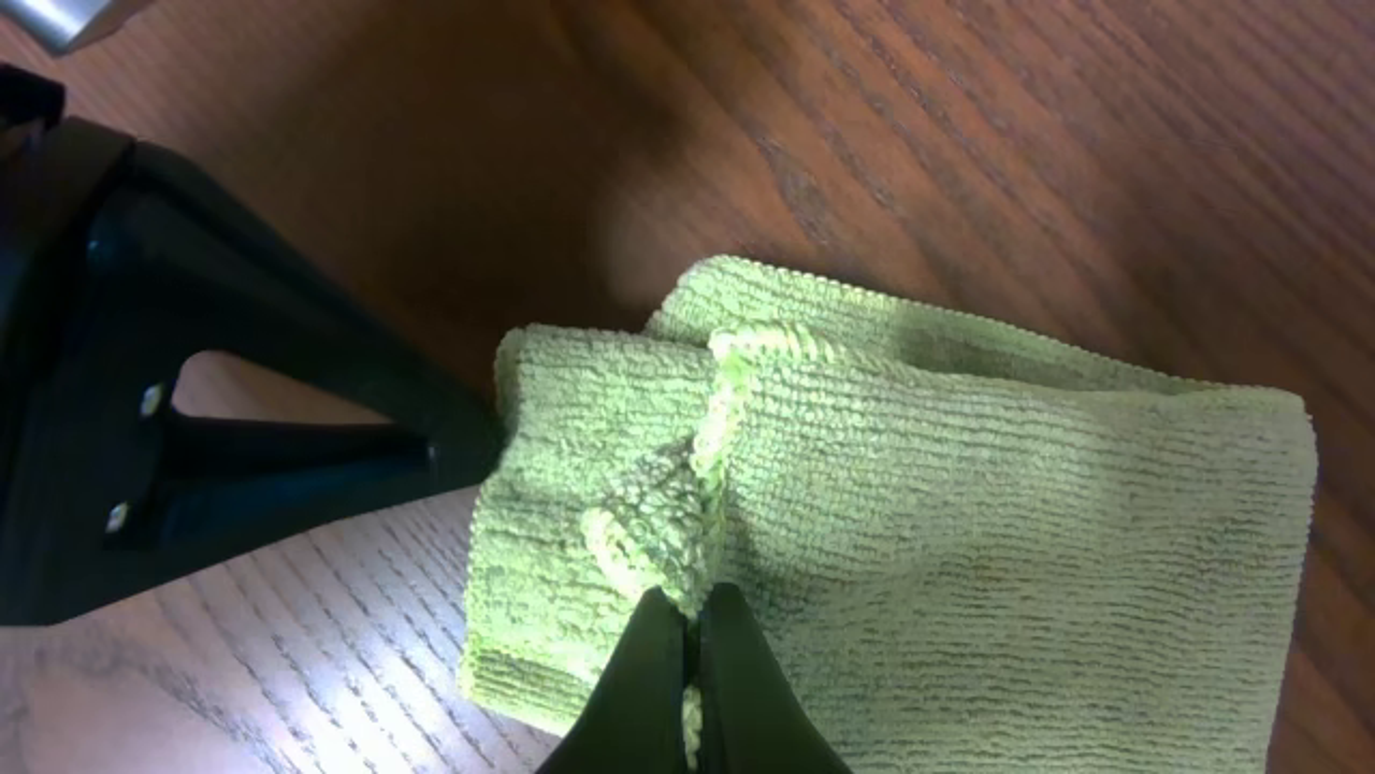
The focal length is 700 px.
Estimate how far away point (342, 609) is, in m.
0.17
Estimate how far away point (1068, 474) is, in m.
0.14
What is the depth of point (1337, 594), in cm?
15.8
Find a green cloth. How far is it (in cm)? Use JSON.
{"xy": [995, 512], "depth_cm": 13.4}
